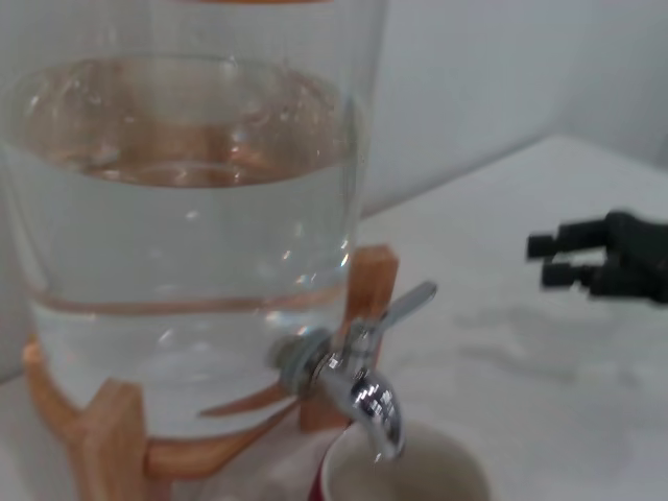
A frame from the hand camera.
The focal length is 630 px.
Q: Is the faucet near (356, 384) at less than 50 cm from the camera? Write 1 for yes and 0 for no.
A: 1
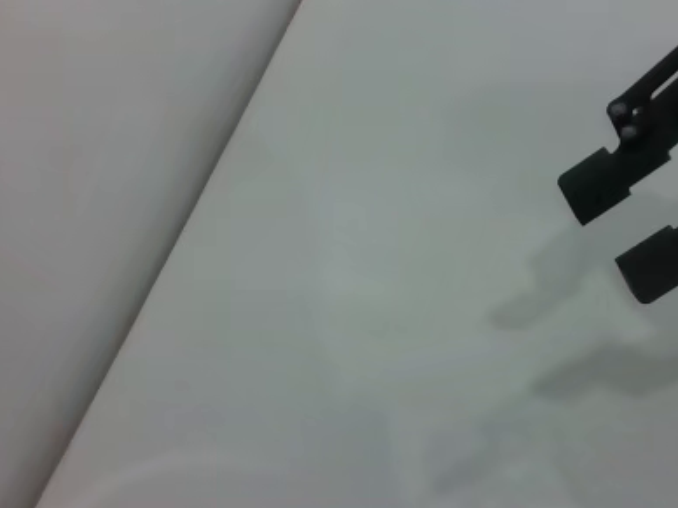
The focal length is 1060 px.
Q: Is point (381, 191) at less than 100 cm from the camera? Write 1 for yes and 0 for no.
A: 1
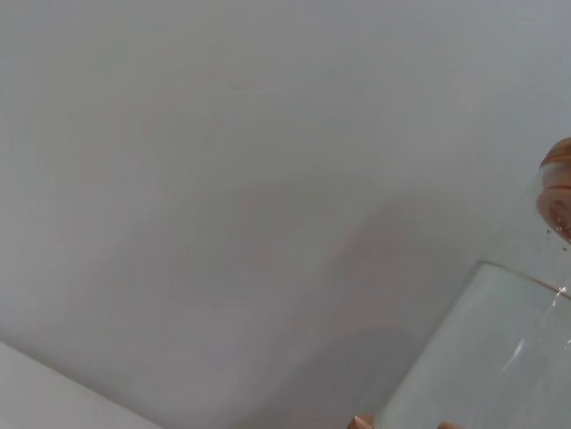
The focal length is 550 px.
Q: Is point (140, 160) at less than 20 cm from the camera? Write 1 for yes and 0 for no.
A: 0
